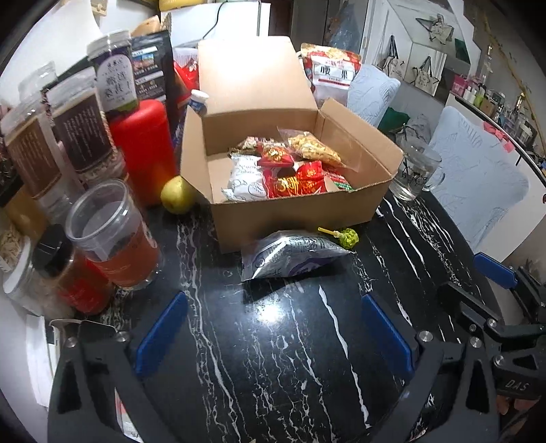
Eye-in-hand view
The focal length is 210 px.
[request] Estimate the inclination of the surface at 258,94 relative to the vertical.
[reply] Roughly 52°.
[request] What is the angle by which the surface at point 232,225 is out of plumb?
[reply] Roughly 2°.
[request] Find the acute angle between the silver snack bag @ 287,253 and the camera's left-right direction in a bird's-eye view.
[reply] Roughly 13°.
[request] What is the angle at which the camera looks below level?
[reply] Roughly 49°.
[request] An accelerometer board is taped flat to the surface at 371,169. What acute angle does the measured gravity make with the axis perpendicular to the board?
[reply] Roughly 88°.
